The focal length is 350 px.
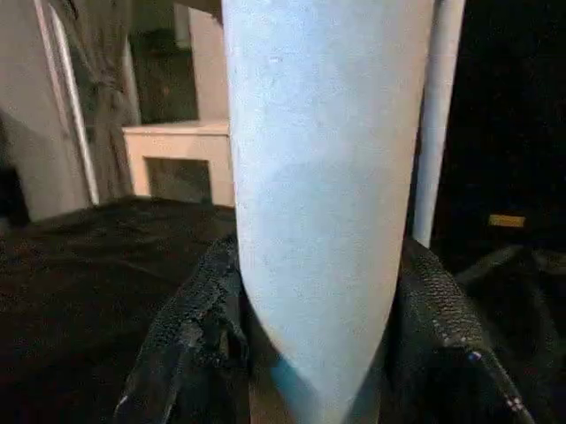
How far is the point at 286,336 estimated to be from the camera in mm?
74

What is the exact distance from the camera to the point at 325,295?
0.069 m

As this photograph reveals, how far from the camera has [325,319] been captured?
71mm

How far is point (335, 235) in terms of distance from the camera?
0.215 feet

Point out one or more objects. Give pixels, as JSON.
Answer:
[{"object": "tube", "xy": [328, 177]}]

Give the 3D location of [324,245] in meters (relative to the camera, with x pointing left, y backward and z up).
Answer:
(-0.007, -0.066, -0.006)

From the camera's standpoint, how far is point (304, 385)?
7.7 centimetres

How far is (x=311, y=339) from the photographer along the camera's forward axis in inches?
2.85

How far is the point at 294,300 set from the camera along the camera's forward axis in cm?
7.0

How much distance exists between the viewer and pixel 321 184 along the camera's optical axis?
63 millimetres
